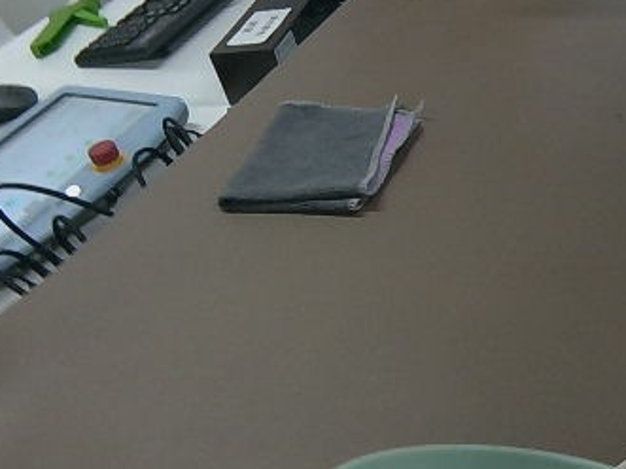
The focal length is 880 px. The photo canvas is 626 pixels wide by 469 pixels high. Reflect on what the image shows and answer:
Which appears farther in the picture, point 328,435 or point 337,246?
point 337,246

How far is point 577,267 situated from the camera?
0.499 metres

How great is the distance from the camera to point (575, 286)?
488mm

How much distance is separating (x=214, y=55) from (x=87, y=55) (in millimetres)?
288

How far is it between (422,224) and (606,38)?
25.2 centimetres

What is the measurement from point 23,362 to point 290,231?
0.187m

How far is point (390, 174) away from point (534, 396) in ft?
0.768

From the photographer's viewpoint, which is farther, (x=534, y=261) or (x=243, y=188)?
(x=243, y=188)

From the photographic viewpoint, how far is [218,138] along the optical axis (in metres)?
0.742

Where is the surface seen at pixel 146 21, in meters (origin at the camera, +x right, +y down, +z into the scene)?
(-0.217, -0.280, 1.186)

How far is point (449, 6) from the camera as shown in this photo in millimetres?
813

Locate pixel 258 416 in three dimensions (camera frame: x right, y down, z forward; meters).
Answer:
(-0.029, 0.099, 0.489)

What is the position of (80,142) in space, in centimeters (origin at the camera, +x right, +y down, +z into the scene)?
(-24.2, -9.7, 96.1)

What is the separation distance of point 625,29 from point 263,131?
30.5cm

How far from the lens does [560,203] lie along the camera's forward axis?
1.799 ft

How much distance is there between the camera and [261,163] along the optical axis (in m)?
0.666

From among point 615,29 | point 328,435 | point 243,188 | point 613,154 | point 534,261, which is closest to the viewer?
point 328,435

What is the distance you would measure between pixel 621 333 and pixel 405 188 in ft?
0.675

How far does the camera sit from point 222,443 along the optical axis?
1.585 feet

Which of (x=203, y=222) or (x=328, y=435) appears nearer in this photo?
(x=328, y=435)

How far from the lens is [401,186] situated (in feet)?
2.018

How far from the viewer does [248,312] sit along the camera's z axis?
1.834ft

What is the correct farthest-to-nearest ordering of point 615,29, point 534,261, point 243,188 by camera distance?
1. point 615,29
2. point 243,188
3. point 534,261
